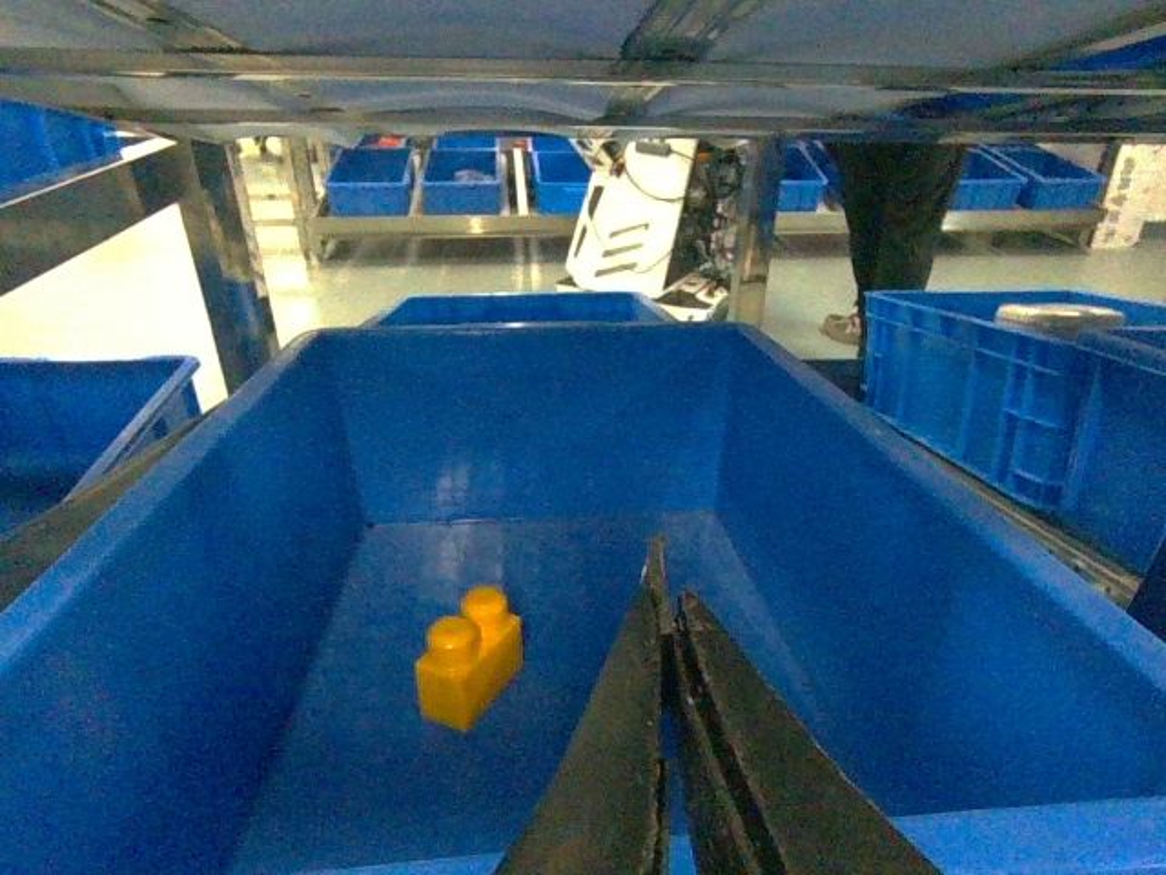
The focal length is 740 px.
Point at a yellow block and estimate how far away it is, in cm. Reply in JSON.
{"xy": [470, 660], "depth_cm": 40.8}
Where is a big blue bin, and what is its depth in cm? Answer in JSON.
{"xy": [152, 629], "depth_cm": 28.5}
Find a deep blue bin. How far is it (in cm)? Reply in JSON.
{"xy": [981, 391], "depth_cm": 77.4}
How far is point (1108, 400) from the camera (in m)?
0.599
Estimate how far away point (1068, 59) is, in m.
0.396
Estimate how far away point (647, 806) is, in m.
0.065
